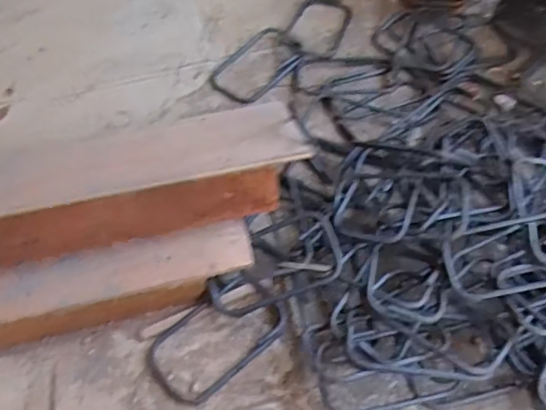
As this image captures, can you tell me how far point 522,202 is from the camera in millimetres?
616

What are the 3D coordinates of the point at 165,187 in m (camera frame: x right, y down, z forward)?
(-0.105, -0.017, 0.555)

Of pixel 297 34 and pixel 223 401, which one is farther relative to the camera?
pixel 297 34

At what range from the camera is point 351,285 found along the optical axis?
2.034 feet

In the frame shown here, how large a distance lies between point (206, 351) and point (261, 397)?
77 millimetres

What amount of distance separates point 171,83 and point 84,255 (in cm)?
32.7

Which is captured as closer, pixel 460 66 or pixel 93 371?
pixel 93 371

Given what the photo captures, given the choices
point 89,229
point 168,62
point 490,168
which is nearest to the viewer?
point 89,229

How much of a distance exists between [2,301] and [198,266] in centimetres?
20.0

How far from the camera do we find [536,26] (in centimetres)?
83.9

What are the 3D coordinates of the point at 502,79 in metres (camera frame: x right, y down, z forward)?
(0.329, -0.180, 0.808)

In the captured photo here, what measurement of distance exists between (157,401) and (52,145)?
1.203 ft

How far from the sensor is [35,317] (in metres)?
0.589

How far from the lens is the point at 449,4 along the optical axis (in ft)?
2.887

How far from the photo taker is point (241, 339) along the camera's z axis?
61.0cm

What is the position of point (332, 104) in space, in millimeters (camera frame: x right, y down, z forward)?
(81, -138, 776)

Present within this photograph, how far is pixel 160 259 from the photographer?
587 millimetres

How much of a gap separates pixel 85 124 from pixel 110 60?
12.4 centimetres

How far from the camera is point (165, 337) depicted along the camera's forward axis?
2.005 feet

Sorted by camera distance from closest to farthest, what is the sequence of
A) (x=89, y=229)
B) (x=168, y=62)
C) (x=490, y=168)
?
(x=89, y=229) → (x=490, y=168) → (x=168, y=62)

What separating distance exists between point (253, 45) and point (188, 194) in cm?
37.5

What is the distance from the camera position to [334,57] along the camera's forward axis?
32.75 inches
